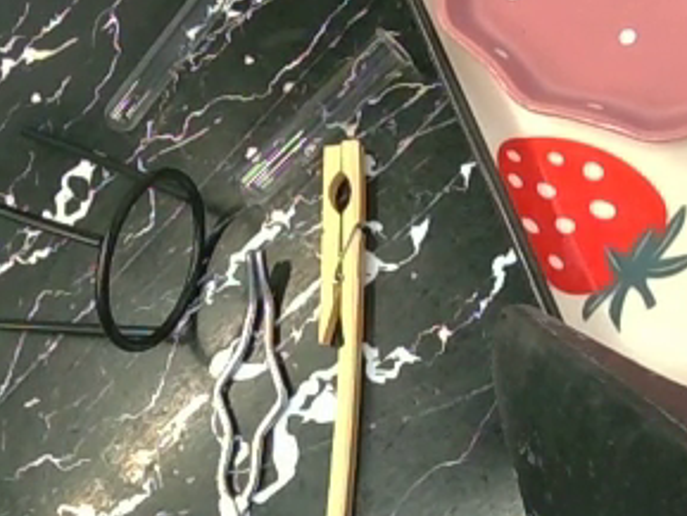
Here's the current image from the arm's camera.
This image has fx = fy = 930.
At what distance from the camera does the point at x=291, y=60 appear? Answer in a sentence.
Answer:
The picture puts the point at x=291, y=60 at a depth of 17.7 inches.
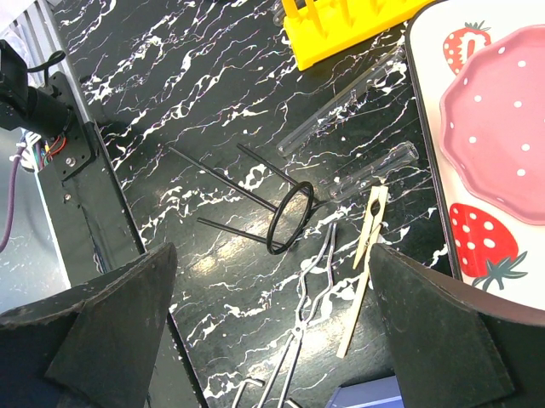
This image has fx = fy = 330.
At what distance from the camera does the point at x=427, y=25 appear? Answer in a sentence.
Answer:
The picture puts the point at x=427, y=25 at a depth of 14.4 inches.
